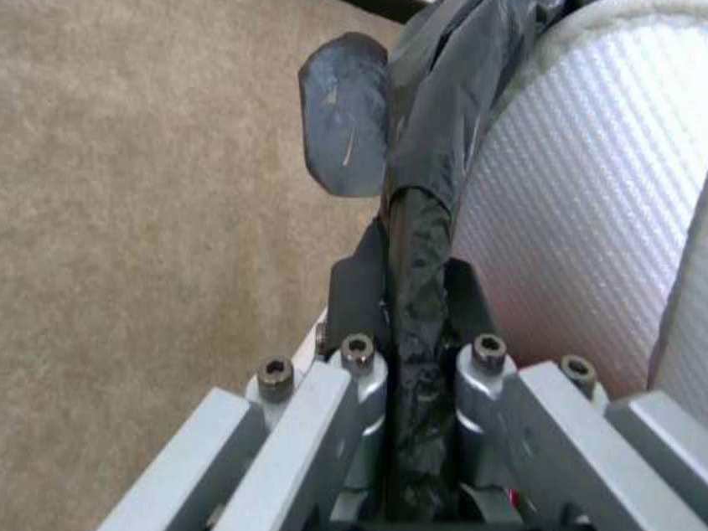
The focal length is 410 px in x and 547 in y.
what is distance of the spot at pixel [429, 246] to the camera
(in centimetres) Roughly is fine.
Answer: Looks like 10 cm.
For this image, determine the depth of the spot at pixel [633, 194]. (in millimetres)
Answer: Approximately 133 mm.
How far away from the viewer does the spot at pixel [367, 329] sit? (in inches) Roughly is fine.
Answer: It's roughly 4 in from the lens.
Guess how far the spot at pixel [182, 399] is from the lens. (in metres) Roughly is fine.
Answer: About 0.45 m.
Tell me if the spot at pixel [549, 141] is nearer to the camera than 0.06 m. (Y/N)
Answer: N
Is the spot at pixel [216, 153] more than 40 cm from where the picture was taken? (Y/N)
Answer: Y
